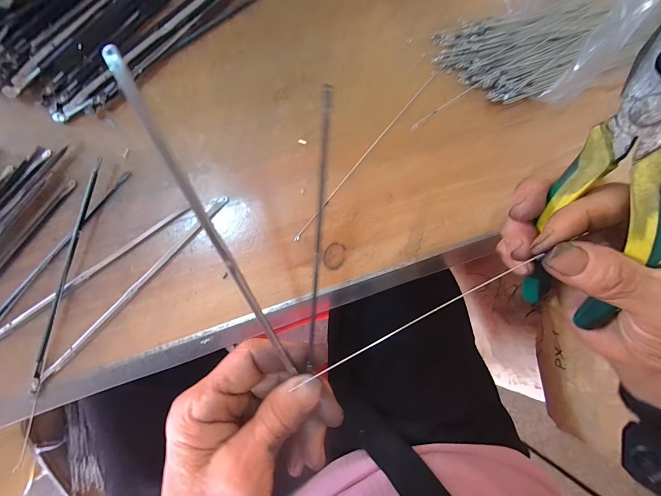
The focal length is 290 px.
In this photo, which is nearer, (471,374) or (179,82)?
(179,82)

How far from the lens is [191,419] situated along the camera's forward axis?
0.479 ft

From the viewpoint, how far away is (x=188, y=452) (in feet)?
0.463

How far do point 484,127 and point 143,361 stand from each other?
316mm

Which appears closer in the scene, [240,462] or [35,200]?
[240,462]

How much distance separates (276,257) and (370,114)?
0.433 ft

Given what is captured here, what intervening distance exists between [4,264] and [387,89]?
11.86 inches

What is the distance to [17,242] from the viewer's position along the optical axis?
0.202m

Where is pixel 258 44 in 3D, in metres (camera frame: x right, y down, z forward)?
(-0.053, -0.151, 0.219)

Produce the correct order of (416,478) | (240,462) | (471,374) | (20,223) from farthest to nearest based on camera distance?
(471,374) → (416,478) → (20,223) → (240,462)

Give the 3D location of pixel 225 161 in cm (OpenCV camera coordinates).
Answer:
(-7.8, -6.5, 22.0)

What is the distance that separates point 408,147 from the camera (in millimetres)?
232

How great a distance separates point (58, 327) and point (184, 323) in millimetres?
84

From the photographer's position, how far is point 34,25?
19.0cm

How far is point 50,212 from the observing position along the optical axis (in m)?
0.206

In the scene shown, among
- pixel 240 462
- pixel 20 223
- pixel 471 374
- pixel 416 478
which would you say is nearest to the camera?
pixel 240 462

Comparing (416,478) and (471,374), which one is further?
(471,374)

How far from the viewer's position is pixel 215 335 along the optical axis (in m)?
0.216

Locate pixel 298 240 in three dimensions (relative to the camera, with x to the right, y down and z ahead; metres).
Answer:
(-0.024, -0.006, 0.223)

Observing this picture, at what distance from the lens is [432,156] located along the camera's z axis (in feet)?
0.768

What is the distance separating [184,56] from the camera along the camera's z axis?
215 millimetres

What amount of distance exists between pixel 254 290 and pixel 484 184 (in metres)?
0.198

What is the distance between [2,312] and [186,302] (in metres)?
0.121
